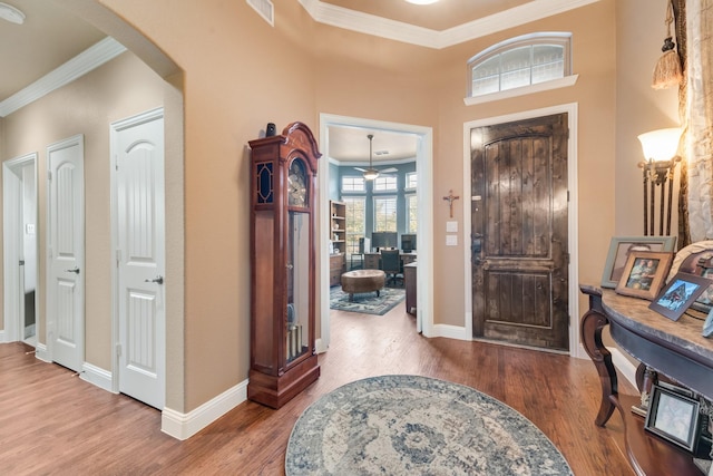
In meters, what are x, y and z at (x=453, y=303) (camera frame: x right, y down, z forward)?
(1.15, 0.78, 3.54)

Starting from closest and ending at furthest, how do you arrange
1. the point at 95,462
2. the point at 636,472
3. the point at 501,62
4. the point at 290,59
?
the point at 636,472 → the point at 95,462 → the point at 290,59 → the point at 501,62

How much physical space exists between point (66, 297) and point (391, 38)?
4.27m

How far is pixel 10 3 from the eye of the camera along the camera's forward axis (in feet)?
6.89

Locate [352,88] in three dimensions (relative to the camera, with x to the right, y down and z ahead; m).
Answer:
(-0.04, -1.64, 3.28)

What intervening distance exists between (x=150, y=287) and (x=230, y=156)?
3.61ft

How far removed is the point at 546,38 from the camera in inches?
125

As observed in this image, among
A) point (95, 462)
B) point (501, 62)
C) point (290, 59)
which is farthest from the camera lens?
point (501, 62)

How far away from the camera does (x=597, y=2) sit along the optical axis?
9.45 feet

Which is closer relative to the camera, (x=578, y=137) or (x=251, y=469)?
(x=251, y=469)

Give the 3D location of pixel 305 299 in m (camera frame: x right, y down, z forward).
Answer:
(-0.43, 0.52, 2.53)

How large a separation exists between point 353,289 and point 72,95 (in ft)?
13.9

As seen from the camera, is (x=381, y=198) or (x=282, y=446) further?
(x=381, y=198)

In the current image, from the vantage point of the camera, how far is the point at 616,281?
5.84ft

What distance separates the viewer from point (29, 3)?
210cm

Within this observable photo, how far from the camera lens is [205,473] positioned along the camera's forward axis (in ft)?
5.11

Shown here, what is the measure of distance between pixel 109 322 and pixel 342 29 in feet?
11.8

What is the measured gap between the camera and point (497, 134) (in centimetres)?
328

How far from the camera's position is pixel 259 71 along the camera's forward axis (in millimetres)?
2400

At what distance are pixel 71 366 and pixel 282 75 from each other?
3.33 metres

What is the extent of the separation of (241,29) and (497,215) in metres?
2.94

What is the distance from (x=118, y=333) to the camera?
7.78ft
